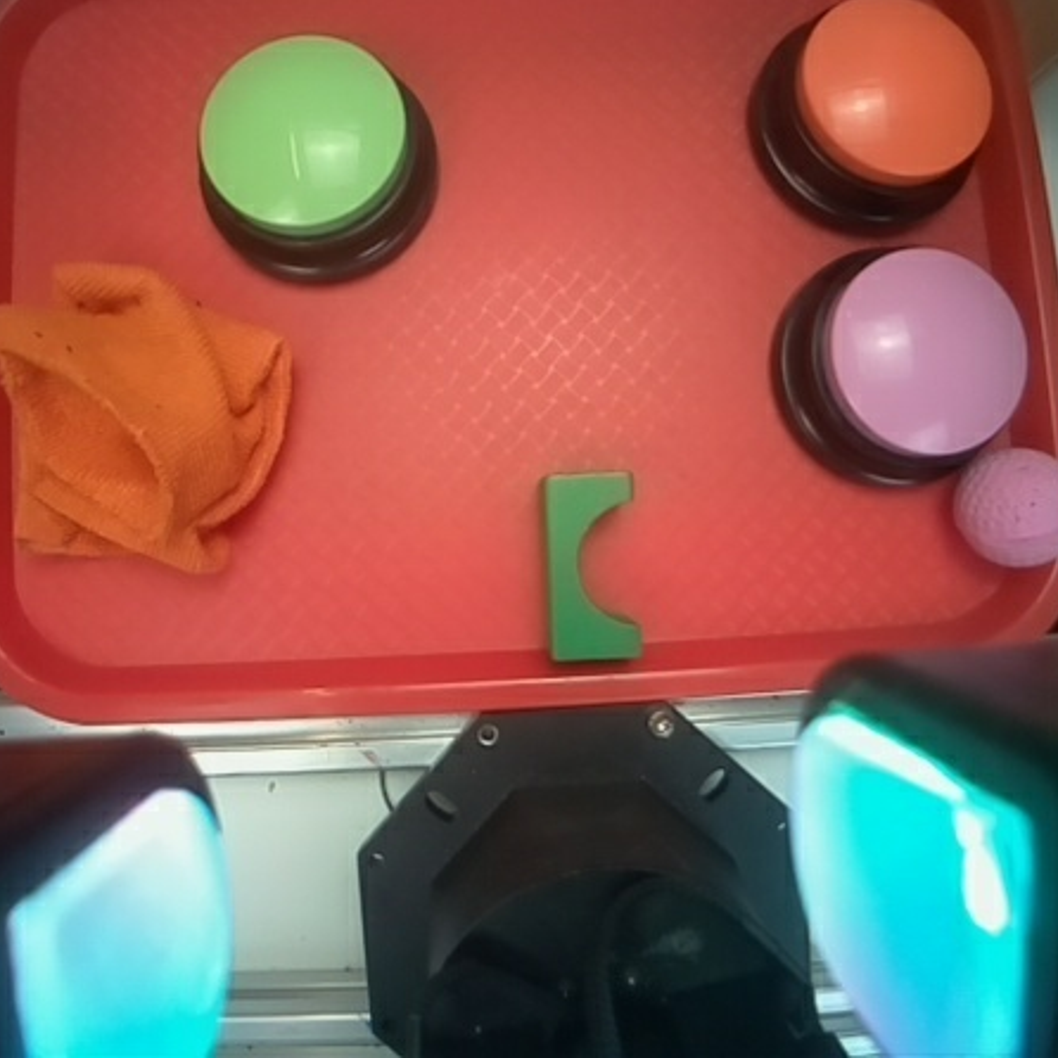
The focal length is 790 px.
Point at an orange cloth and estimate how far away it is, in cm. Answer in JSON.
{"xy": [134, 418], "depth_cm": 22.2}
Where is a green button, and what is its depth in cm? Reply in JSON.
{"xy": [309, 138], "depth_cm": 25.6}
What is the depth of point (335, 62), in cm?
26.0
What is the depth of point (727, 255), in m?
0.292
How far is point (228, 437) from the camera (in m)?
0.245
